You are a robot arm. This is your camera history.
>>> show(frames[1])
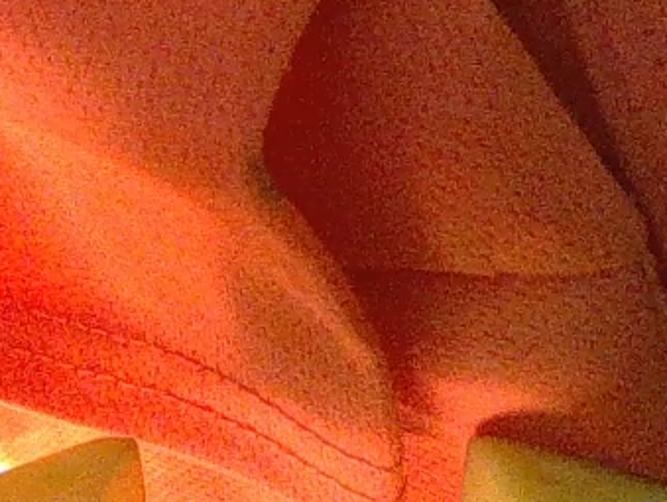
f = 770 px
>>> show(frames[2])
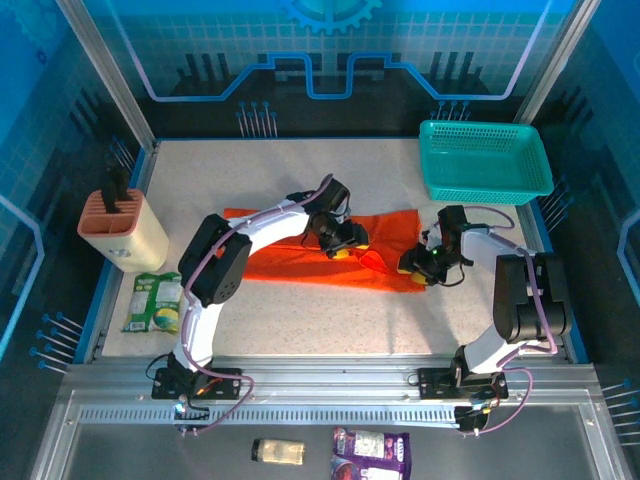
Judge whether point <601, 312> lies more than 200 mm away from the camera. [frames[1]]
no

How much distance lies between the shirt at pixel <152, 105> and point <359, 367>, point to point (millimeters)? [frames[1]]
37 mm

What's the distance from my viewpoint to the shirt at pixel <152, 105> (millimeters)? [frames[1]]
73 mm

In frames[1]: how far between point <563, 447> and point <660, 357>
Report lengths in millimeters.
16 mm

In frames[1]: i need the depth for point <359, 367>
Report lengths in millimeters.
87 mm

